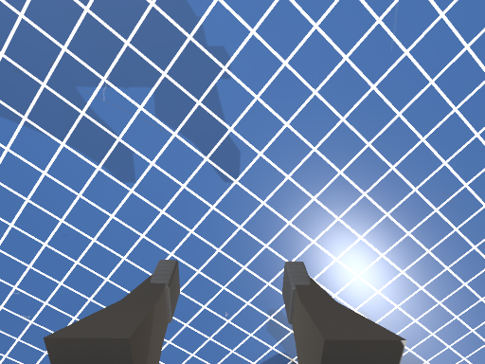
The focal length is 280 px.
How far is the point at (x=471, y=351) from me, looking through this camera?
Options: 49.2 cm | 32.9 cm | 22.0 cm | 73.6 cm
22.0 cm
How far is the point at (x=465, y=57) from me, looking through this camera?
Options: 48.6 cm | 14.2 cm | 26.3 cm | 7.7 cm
14.2 cm
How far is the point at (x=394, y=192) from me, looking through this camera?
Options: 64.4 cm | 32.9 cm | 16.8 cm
16.8 cm
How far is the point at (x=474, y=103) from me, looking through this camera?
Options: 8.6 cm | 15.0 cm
15.0 cm
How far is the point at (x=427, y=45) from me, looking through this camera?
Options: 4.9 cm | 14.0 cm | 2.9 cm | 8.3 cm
14.0 cm
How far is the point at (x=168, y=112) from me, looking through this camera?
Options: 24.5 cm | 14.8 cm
14.8 cm
